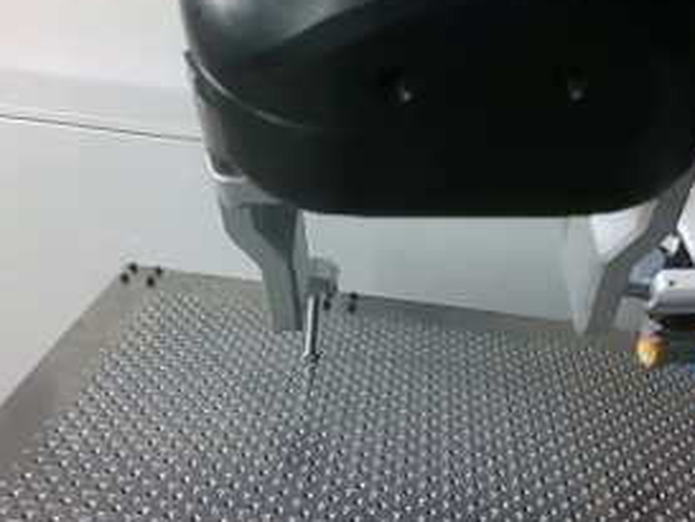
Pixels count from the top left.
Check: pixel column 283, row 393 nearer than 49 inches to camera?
yep
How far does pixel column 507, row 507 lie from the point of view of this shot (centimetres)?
63.1 centimetres
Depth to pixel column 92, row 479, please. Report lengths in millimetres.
622 millimetres
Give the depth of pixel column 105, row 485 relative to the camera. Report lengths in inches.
24.4 inches
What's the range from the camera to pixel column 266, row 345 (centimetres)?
82.8 centimetres
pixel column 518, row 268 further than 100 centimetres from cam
yep
